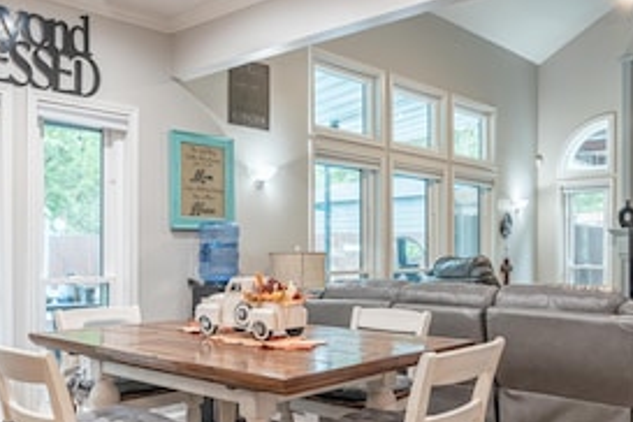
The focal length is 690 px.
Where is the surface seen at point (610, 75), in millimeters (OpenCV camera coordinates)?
(3883, -1760, 9158)

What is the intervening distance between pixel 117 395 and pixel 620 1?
23.2 ft

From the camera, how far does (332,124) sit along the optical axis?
6323 millimetres

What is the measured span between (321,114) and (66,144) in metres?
2.55

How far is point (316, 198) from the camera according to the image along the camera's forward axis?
612 cm

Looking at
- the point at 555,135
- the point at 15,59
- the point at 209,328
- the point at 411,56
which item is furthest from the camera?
the point at 555,135

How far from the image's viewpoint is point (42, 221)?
3.96 metres

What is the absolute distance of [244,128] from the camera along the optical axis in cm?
519

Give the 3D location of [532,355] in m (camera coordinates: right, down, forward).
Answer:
(1.02, 0.69, 3.21)

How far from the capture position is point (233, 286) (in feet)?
9.56

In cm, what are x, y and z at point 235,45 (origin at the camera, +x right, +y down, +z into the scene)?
(-46, -95, 416)

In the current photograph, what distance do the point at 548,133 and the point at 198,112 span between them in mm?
6322

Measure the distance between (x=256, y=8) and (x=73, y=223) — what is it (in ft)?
5.42

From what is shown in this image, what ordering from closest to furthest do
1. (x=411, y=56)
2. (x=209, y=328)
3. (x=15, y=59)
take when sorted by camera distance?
(x=209, y=328) → (x=15, y=59) → (x=411, y=56)

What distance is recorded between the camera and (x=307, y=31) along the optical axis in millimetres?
3746

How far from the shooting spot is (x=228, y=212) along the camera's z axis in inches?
194

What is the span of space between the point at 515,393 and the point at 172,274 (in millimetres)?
2313

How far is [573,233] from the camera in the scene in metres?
9.47

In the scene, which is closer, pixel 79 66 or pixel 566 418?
pixel 566 418

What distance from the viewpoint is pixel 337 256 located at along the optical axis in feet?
21.2

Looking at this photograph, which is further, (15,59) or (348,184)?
(348,184)

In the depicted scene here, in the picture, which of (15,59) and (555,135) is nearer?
(15,59)

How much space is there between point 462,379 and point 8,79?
3.06 meters
